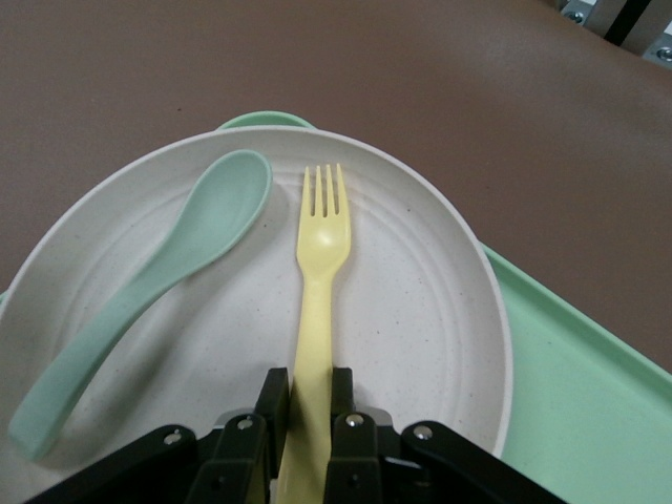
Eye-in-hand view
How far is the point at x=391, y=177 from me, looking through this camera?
17.7 centimetres
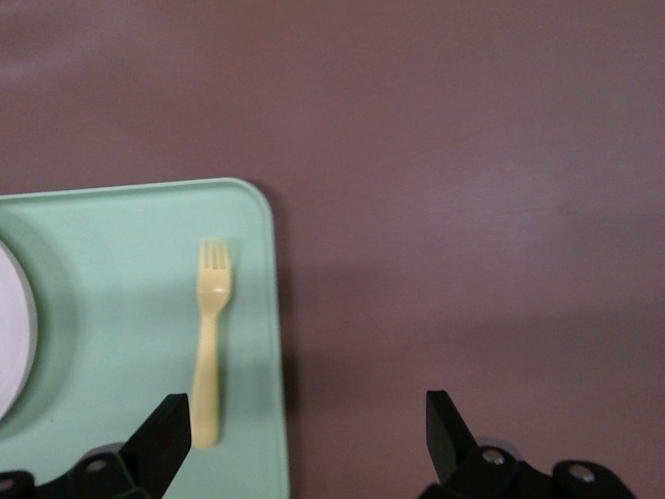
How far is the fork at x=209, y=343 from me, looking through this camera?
29.7 centimetres
